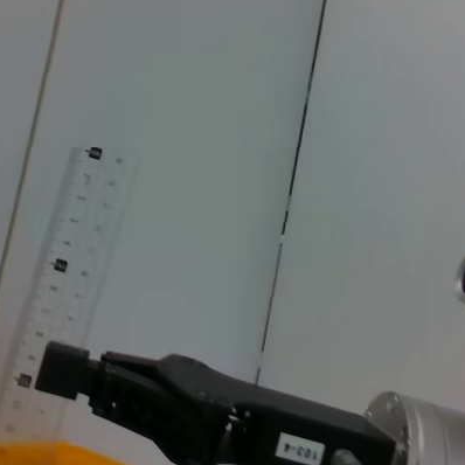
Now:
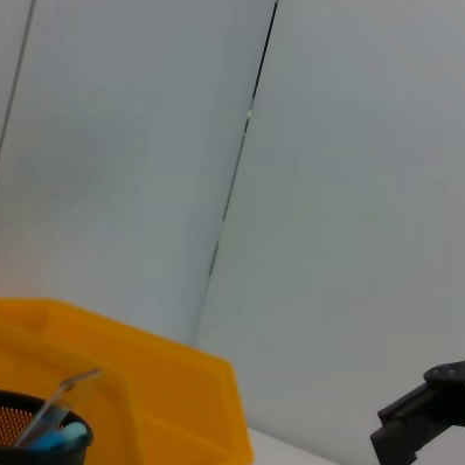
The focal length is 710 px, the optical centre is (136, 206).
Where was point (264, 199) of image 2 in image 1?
[307, 319]
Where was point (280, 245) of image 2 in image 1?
[329, 372]
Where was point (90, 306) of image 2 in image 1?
[111, 447]
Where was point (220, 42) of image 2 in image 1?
[247, 156]
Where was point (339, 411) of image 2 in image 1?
out of view
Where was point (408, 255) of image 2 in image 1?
out of view
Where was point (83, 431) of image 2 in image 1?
out of view
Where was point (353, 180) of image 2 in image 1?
[404, 297]
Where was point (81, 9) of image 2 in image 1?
[89, 129]
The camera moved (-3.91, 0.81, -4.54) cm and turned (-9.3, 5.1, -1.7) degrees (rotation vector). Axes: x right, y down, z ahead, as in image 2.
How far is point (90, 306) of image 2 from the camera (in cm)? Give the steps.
In image 1: (111, 447)
Lens distortion: small
Corrected for the turn = (111, 447) rotated by (9.3, -5.1, 1.7) degrees = (44, 324)
Disparity in x = 44 - 90 = -46 px
Pixels from centre = 44 - 136 = -92 px
Depth = (focal length * move right - pixels from centre * move ahead) / disparity = (710 * (-3.91) - (-92) * (-4.54)) / (-46) = (-2776.1 - 417.68) / (-46) = -3193.78 / (-46) = 69.4 cm
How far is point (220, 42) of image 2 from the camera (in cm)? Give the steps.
In image 1: (247, 156)
Lens distortion: small
Corrected for the turn = (247, 156) rotated by (9.3, -5.1, 1.7) degrees = (188, 41)
Disparity in x = 188 - 220 = -32 px
Pixels from centre = 188 - 136 = 52 px
Depth = (focal length * move right - pixels from centre * move ahead) / disparity = (710 * (-3.91) - 52 * (-4.54)) / (-32) = (-2776.1 - (-236.08)) / (-32) = -2540.02 / (-32) = 79.4 cm
